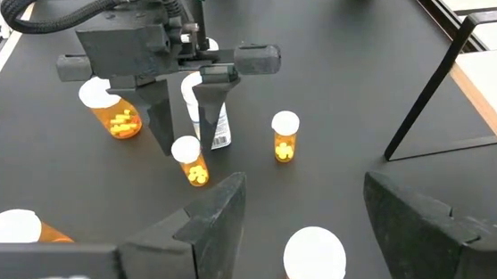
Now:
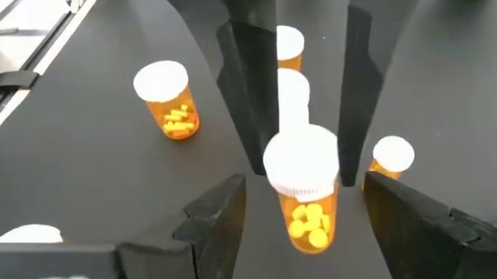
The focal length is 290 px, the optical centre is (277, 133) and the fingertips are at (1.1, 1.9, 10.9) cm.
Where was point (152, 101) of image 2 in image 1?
[97, 107]
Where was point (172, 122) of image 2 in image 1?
[118, 125]
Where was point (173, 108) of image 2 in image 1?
[117, 113]
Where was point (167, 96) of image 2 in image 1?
[110, 103]
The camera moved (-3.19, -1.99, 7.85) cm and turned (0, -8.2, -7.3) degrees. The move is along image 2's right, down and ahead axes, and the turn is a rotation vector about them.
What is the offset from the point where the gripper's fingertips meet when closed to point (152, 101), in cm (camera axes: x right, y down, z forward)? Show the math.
Same point in image 1: (97, 107)
Lens distortion: small, but the shift is too small to rely on once the turn is undone
Estimated depth: about 24.3 cm
Right of the camera = (x - centre x) * depth / focal length = (152 - 277) * 24.3 / 290 = -10.5 cm
Down from the camera = (y - centre y) * depth / focal length = (101 - 133) * 24.3 / 290 = -2.7 cm
Offset = (right, down, depth) - fingertips = (-10.5, -2.7, 24.3) - (1.1, 1.9, 10.9) = (-11.6, -4.6, 13.4) cm
Between the fingers? no
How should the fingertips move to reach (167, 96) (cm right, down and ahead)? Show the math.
Same point in image 1: (110, 103)
Lens distortion: small
Without the rotation = (110, 103) rotated by (0, 8.2, 7.3) degrees = (166, 88)
Parallax in y = 88 - 96 = -8 px, too small to triangulate
Estimated depth: about 24.2 cm
Right of the camera = (x - centre x) * depth / focal length = (167 - 277) * 24.2 / 290 = -9.2 cm
Down from the camera = (y - centre y) * depth / focal length = (96 - 133) * 24.2 / 290 = -3.1 cm
Offset = (right, down, depth) - fingertips = (-9.2, -3.1, 24.2) - (1.1, 1.9, 10.9) = (-10.3, -5.0, 13.3) cm
Between the fingers? no
